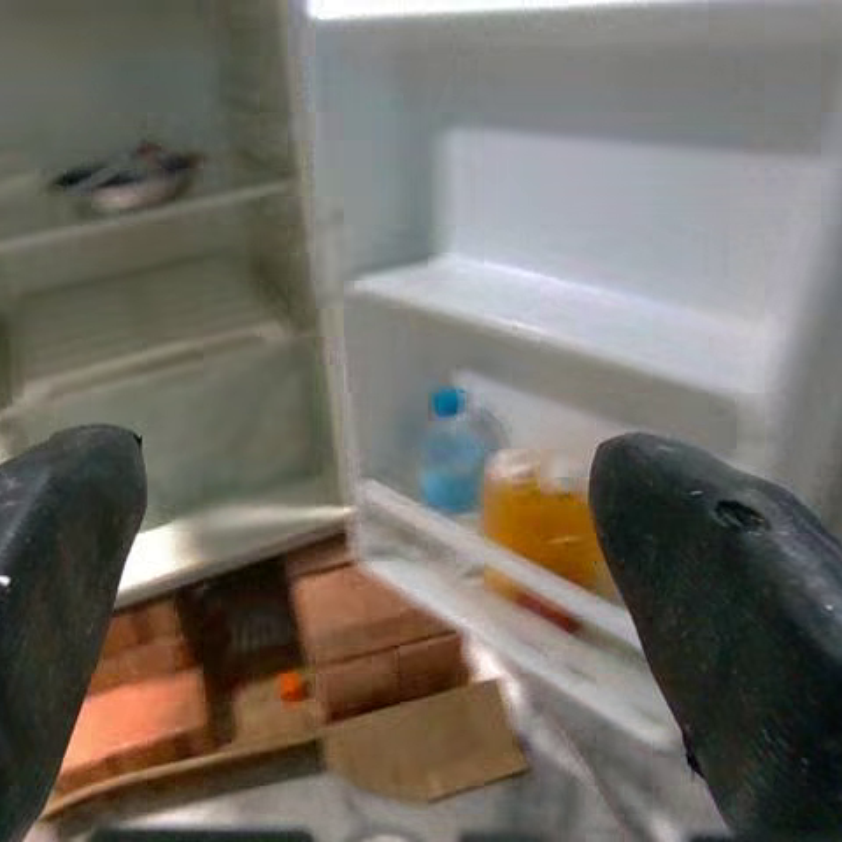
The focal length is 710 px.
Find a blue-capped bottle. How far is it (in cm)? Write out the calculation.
Position in the image: (458, 442)
Edge pixels: (421, 444), (486, 458)
Span in the image = sqrt((486 - 421)^2 + (458 - 444)^2) = 66 px
Actual span ≈ 6.4 cm
Depth = focal length * actual span / span in the image = 710 * 6.4 / 66 = 68.8 cm
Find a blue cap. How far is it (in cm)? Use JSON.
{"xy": [449, 402], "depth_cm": 63.4}
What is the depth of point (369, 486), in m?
0.726
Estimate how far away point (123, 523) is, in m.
0.094
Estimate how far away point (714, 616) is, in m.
0.073
